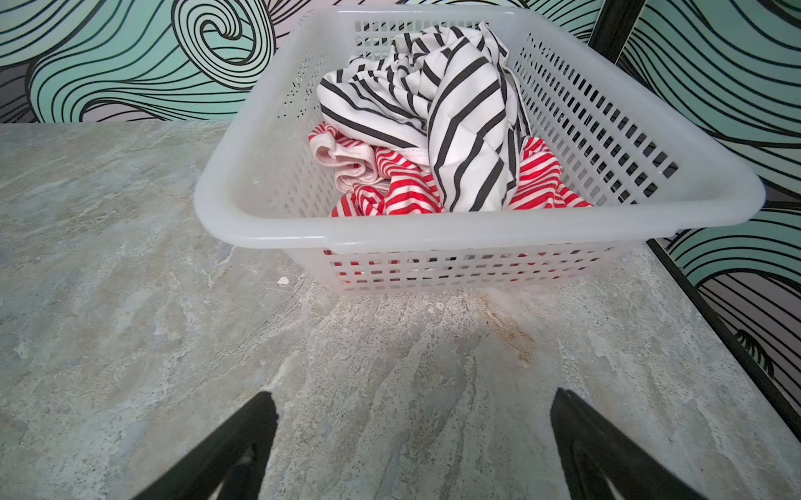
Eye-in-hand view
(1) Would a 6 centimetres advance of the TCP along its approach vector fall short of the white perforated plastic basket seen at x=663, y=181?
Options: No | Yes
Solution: Yes
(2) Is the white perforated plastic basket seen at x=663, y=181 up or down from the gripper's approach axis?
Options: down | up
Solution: up
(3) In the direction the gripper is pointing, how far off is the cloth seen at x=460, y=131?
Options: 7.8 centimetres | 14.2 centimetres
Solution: 14.2 centimetres
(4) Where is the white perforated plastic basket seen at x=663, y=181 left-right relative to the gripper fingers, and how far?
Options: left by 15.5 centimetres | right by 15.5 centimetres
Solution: right by 15.5 centimetres
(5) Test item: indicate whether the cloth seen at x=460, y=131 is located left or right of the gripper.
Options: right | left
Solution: right
